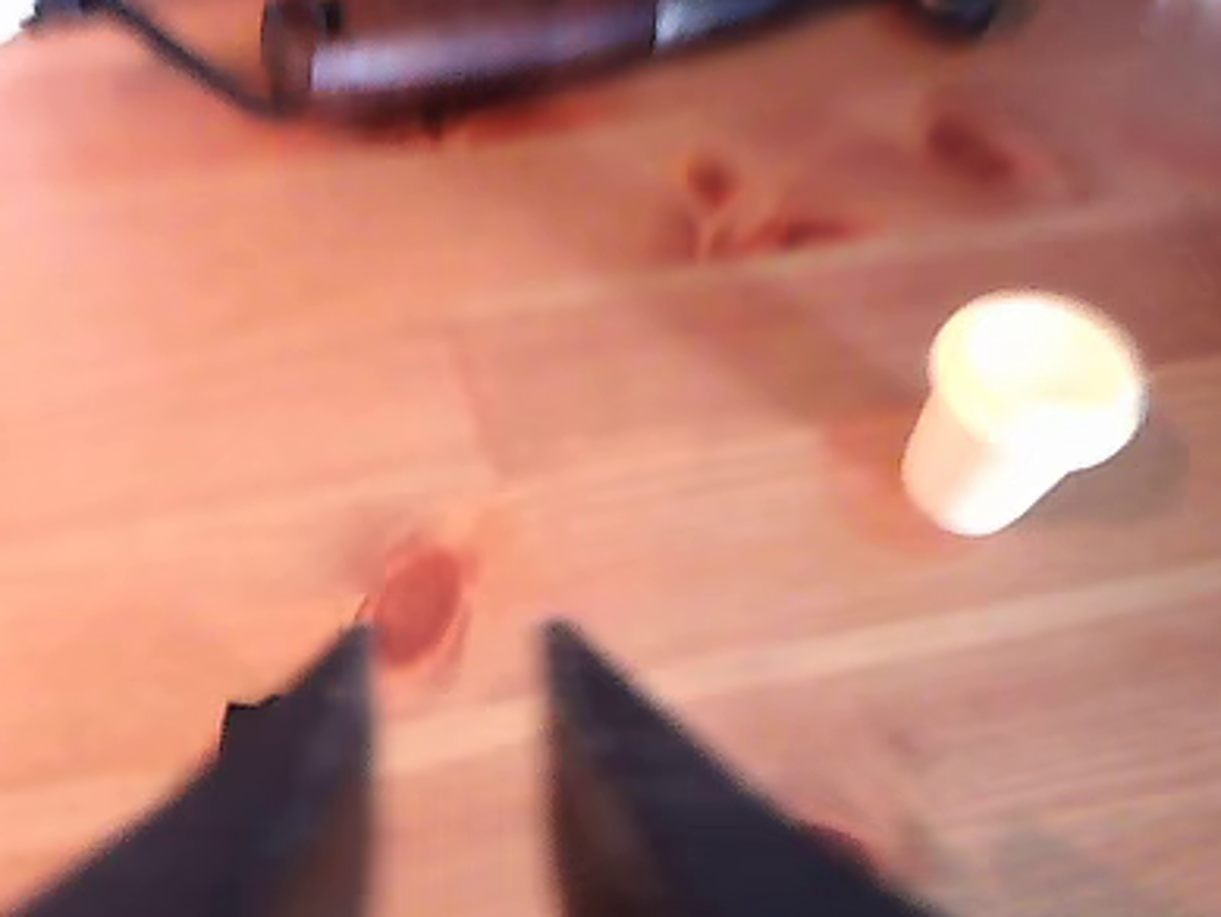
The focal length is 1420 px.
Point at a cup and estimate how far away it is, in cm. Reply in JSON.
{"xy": [1037, 381], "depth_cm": 26.8}
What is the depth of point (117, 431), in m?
0.301
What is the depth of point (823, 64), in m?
0.380
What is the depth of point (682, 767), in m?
0.101
